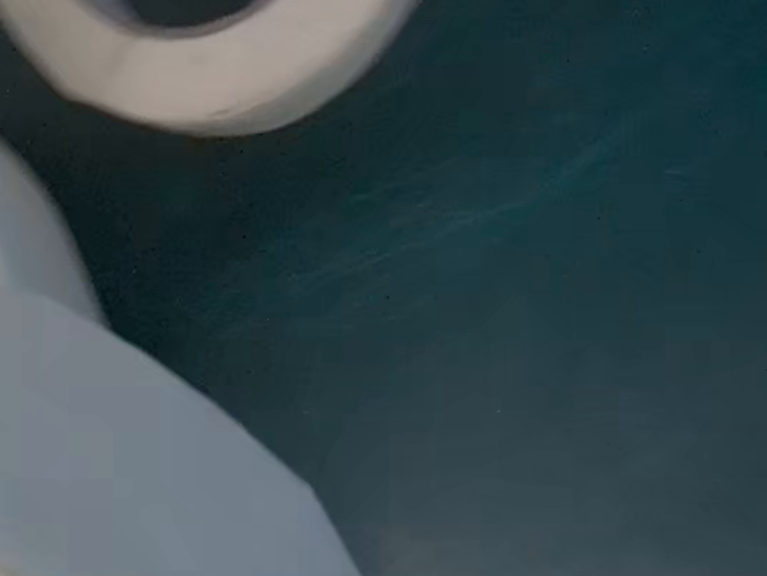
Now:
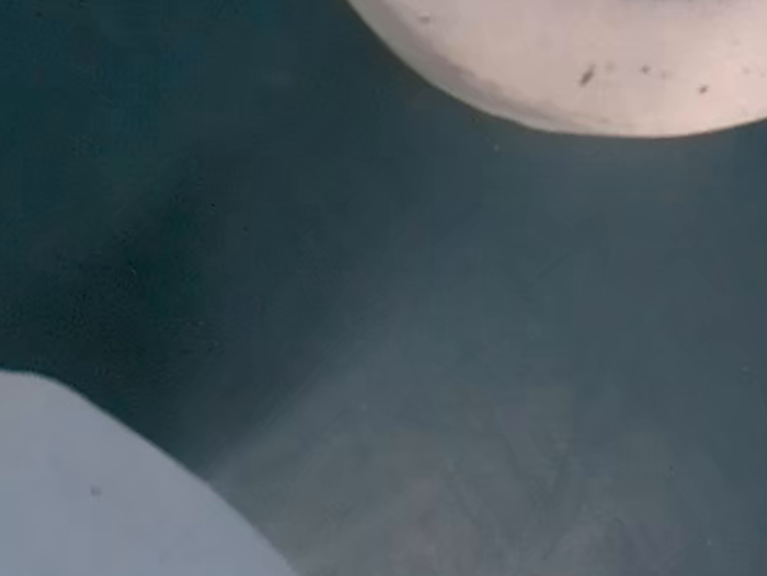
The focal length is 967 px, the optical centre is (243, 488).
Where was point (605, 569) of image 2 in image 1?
out of view
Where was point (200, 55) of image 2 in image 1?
out of view
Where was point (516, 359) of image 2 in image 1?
out of view
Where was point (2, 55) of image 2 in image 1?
out of view
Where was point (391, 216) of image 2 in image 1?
out of view
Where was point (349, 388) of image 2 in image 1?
out of view
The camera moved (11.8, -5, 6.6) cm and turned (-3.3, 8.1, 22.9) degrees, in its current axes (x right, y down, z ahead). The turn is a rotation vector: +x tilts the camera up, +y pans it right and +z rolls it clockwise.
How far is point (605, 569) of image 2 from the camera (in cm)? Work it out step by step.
Match in image 1: out of view, so can't triangulate
Estimated depth ≈ 20.3 cm
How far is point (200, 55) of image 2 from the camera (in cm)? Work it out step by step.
Match in image 1: out of view, so can't triangulate
Estimated depth ≈ 17.6 cm
